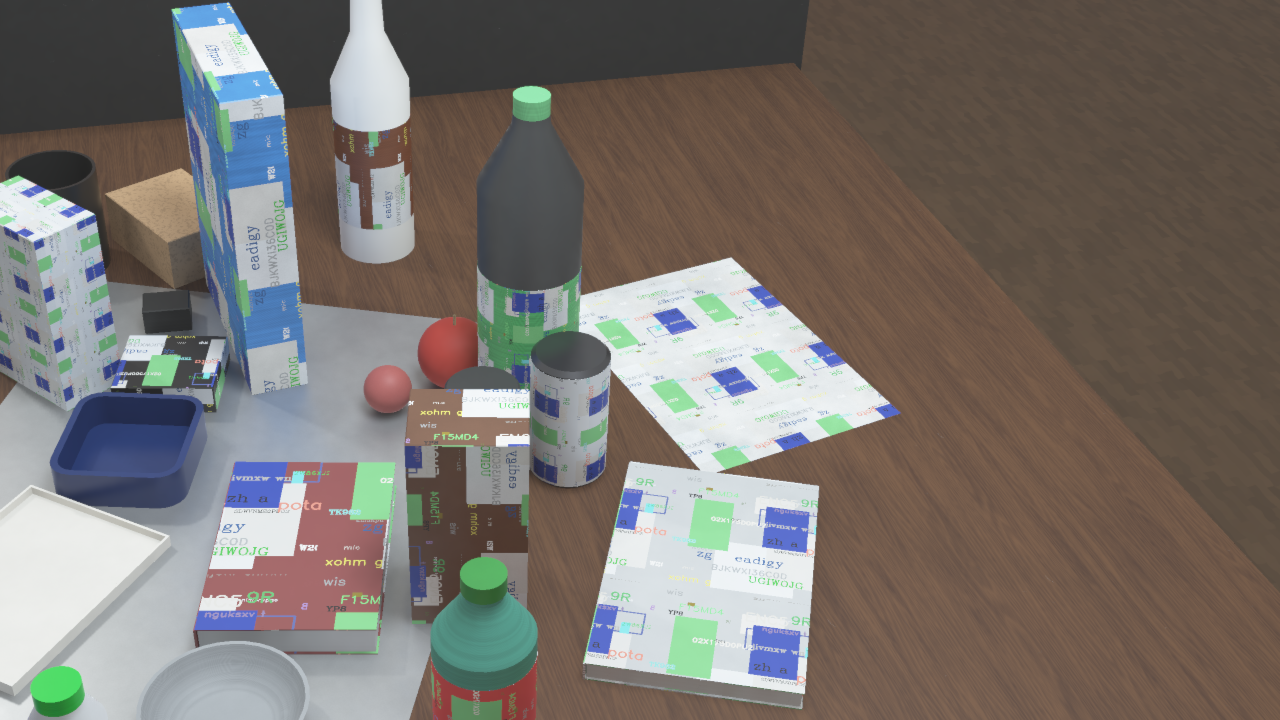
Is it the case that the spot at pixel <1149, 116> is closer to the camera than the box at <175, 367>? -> no
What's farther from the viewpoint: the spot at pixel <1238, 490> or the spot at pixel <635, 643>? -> spot at pixel <1238, 490>
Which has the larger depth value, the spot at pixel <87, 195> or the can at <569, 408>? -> spot at pixel <87, 195>
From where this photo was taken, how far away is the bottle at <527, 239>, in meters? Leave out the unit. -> 1.25
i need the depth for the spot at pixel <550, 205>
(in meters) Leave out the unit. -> 1.24
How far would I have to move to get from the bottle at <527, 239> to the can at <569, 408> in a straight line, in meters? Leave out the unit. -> 0.14
